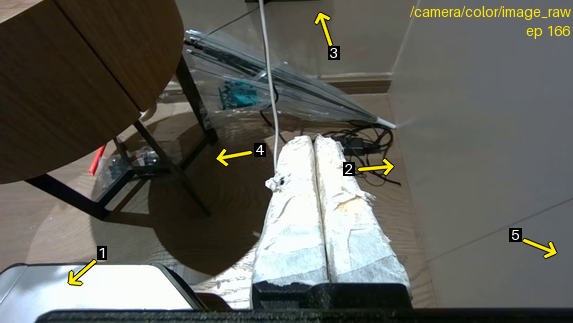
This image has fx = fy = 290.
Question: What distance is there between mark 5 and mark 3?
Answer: Roughly 61.3 cm in a straight line.

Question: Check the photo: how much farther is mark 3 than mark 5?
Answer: Estimated 35.3 cm.

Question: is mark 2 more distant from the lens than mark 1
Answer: Yes.

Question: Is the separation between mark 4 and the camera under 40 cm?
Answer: No.

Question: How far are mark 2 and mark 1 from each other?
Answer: About 72.4 cm.

